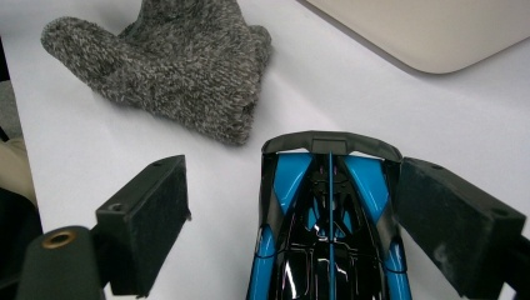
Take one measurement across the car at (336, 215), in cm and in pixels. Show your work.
Real size ≈ 5.8 cm
Opposite edges: (259, 215), (393, 215)
Size in pixels = 393 - 259 = 134 px
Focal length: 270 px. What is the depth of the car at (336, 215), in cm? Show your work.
Depth = focal length × real size / size in pixels = 270 × 5.8 / 134 = 11.7 cm
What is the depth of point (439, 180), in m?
0.08
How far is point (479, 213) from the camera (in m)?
0.06
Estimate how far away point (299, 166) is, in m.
0.13
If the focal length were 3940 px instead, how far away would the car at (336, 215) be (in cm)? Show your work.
Depth = focal length × real size / size in pixels = 3940 × 5.8 / 134 = 170.5 cm
